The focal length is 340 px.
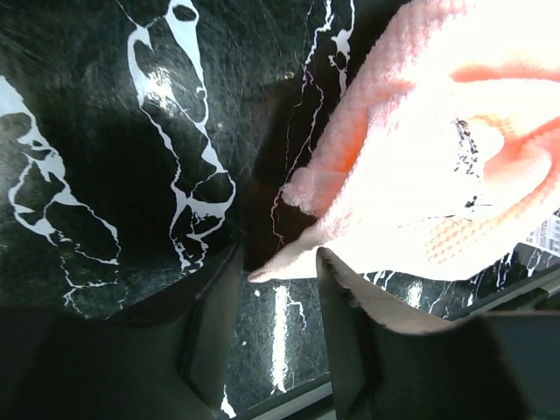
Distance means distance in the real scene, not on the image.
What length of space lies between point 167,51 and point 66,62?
0.097 feet

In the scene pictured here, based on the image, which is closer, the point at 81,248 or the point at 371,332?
the point at 371,332

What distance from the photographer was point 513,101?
0.152 metres

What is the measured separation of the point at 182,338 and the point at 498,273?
0.323m

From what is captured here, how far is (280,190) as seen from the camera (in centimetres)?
15.3

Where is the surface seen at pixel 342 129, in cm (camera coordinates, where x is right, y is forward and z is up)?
(2.3, 12.9, 3.2)

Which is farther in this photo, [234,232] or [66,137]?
[234,232]

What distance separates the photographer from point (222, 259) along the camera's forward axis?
0.125m

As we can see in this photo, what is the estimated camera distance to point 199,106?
122mm

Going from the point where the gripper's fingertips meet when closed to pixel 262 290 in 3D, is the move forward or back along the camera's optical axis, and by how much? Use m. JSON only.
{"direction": "forward", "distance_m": 0.021}

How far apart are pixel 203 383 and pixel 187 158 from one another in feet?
0.251

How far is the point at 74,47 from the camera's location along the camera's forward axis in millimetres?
98

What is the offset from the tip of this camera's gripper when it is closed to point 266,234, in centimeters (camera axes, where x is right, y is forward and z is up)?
(-0.5, 0.9, 1.0)

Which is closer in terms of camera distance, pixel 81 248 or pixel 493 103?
pixel 81 248

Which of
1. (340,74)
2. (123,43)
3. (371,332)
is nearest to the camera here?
(371,332)

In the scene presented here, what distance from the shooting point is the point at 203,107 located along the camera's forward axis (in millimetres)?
123

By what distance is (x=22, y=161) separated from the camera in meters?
0.102

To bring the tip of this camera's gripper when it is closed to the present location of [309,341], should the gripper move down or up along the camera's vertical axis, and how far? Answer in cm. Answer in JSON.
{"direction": "down", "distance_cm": 5.7}

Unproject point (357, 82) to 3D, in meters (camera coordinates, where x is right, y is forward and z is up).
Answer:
(0.029, 0.129, 0.050)

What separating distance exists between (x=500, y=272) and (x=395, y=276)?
153 millimetres

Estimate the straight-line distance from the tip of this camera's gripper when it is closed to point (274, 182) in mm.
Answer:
33

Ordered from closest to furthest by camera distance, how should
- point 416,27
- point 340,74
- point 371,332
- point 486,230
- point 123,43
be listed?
point 371,332 < point 123,43 < point 416,27 < point 340,74 < point 486,230

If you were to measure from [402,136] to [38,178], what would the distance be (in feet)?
0.385

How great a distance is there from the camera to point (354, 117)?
126 mm

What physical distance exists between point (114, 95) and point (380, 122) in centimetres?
8.6

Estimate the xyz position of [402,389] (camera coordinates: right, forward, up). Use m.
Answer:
(0.020, 0.055, -0.029)

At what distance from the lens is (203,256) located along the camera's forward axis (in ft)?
0.477
